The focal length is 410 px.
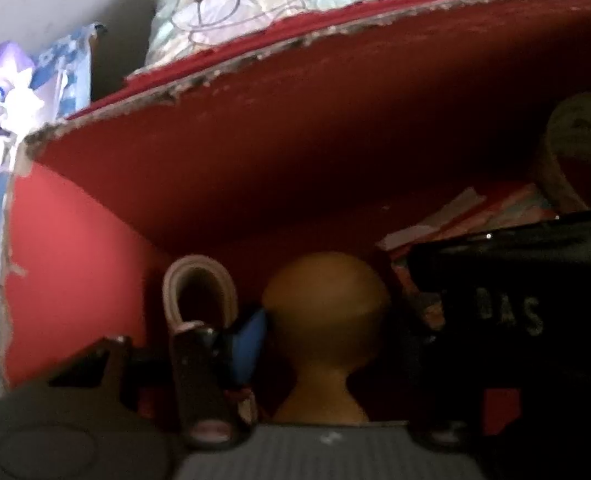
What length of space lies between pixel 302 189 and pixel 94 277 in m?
0.104

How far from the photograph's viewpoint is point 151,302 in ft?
0.679

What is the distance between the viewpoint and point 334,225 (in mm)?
218

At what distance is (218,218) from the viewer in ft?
0.668

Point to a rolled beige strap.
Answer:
[198, 287]

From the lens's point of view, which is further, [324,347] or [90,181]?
[90,181]

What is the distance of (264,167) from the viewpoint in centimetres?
17.3

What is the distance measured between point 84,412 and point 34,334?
7.2cm

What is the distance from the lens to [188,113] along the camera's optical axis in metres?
0.136

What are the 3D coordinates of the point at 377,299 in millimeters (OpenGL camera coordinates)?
(26, -20, -133)

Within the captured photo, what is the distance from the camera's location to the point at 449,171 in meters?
0.201

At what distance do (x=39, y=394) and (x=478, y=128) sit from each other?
0.191 metres

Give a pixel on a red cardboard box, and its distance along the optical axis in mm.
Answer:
(376, 112), 153 mm

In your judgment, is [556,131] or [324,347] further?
[556,131]

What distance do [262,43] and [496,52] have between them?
88mm

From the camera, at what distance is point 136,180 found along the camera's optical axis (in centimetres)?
16.4

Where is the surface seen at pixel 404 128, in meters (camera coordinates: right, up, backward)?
(0.045, 0.047, -0.165)

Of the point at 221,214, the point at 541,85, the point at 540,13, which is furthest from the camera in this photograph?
the point at 221,214

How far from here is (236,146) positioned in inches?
6.21
